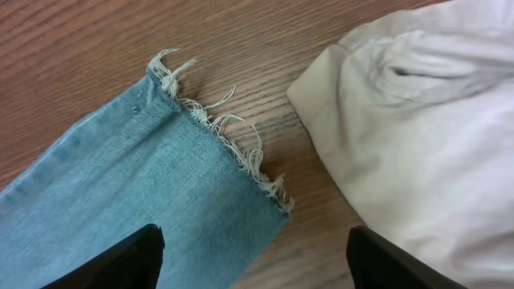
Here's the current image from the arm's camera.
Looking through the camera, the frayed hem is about 17.8 centimetres away.
